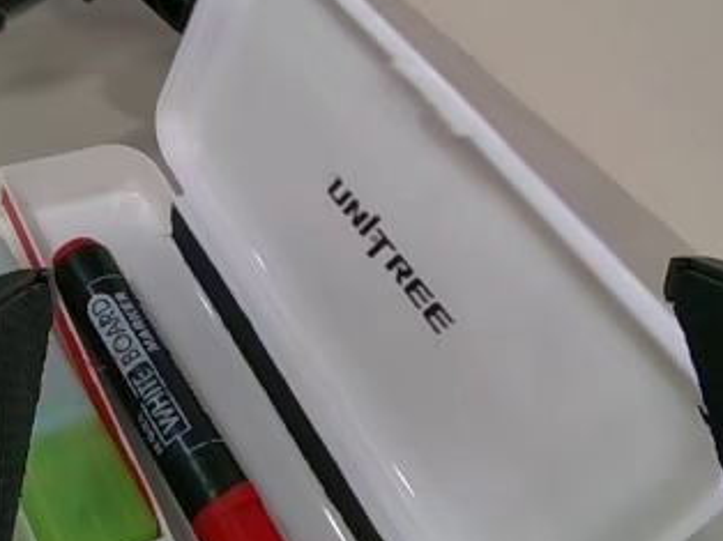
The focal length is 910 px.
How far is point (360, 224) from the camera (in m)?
0.236
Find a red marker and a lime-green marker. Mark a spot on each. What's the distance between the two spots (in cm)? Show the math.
Red marker: at (229, 519), depth ≈ 20.8 cm
Lime-green marker: at (86, 507), depth ≈ 20.1 cm
Offset in the image plane ≈ 3.1 cm
Depth offset = 20.8 - 20.1 = 0.7 cm
Total distance = √(offset in the image plane² + depth offset²) = √(3.1² + 0.7²) = 3.2 cm
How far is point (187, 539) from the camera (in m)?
0.219
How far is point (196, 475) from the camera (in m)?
0.215
